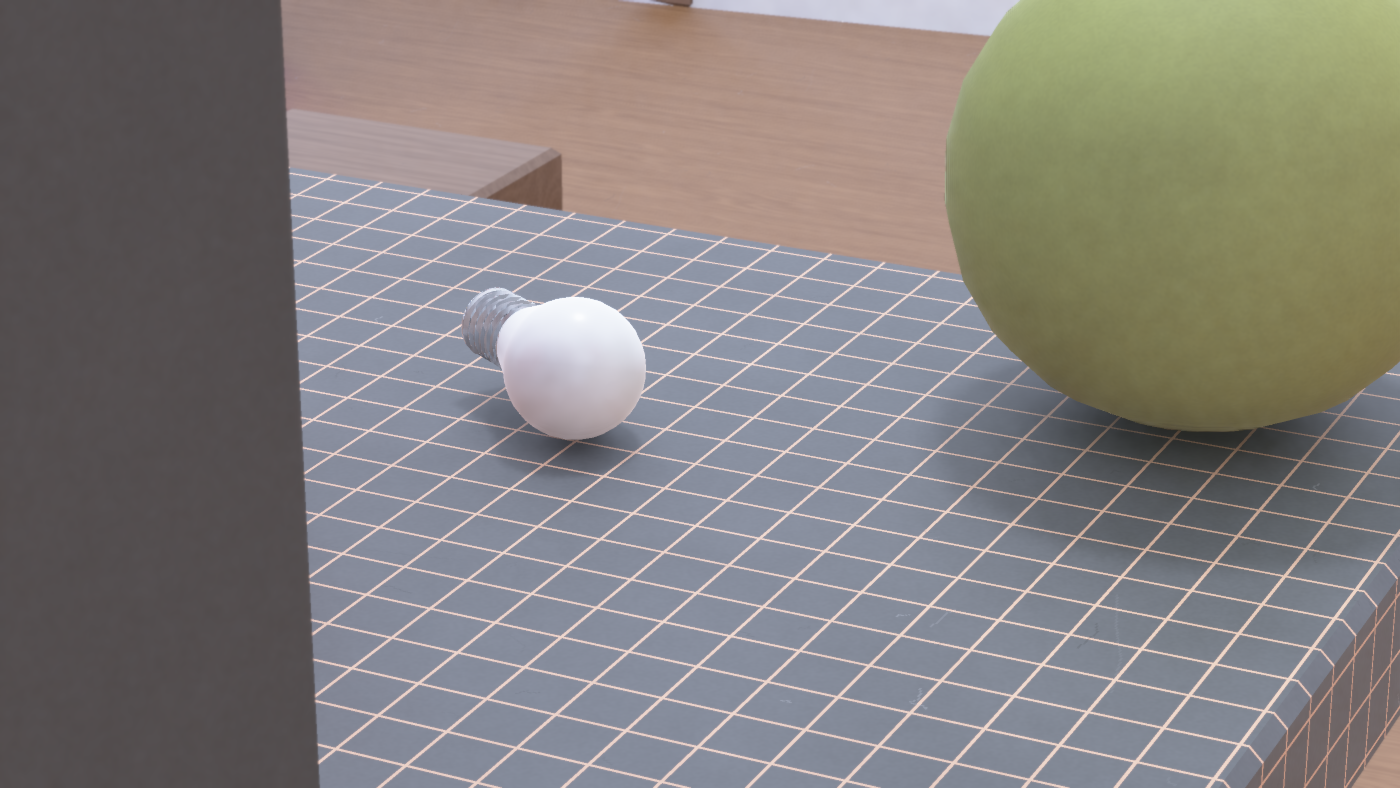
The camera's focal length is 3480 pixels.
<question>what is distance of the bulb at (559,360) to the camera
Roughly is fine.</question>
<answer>538 mm</answer>
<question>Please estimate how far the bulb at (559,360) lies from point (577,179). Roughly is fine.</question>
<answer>2345 mm</answer>
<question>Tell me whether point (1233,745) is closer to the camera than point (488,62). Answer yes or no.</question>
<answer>yes</answer>
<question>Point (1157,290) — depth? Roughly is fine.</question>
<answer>515 mm</answer>
